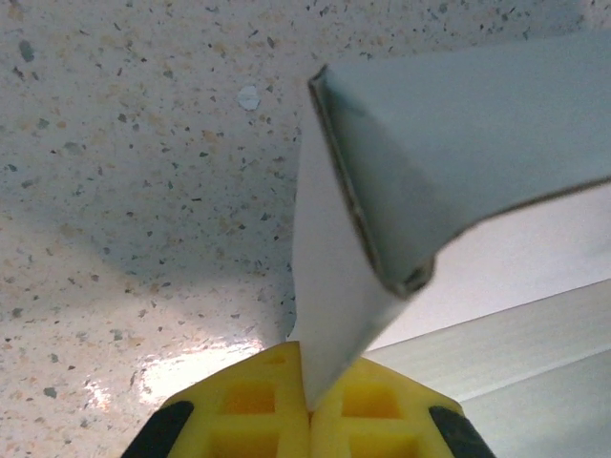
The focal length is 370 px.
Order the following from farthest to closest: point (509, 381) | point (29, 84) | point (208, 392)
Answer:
point (509, 381)
point (29, 84)
point (208, 392)

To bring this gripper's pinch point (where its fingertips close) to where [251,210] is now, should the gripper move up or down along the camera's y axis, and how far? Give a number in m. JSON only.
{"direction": "up", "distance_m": 0.041}

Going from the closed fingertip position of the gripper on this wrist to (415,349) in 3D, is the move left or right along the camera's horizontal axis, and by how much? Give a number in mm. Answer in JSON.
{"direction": "right", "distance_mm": 46}

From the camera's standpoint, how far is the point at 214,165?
124mm

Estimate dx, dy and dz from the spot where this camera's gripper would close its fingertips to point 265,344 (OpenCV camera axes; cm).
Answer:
(-1.6, 0.9, 4.6)

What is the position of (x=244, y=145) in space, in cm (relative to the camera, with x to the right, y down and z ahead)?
(-2.1, -2.8, 12.6)

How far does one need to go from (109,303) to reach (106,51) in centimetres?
7.9

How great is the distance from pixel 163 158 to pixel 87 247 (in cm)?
3.7

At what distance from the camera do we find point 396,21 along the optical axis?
135 mm

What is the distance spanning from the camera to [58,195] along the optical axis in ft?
0.368

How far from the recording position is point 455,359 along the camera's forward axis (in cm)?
16.4

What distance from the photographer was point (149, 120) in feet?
0.382

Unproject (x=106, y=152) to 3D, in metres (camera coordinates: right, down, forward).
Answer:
(-0.062, -0.024, 0.114)

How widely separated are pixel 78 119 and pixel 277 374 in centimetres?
9.6

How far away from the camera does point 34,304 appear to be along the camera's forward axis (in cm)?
11.5

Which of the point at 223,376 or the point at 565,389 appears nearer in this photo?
the point at 223,376

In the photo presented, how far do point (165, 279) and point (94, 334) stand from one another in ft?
0.094

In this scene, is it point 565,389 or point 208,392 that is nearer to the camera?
point 208,392

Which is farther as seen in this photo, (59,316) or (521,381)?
(521,381)

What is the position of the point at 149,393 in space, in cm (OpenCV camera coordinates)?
(-5.5, 5.8, 12.9)

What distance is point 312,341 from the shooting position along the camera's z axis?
0.070 m

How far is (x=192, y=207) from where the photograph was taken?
124mm

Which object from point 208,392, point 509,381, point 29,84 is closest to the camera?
point 208,392

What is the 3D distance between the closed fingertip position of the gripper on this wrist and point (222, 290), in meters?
0.051

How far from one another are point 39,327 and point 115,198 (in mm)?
47

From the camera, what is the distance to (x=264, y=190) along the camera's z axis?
0.428 feet

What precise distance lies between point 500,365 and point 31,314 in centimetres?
18.8
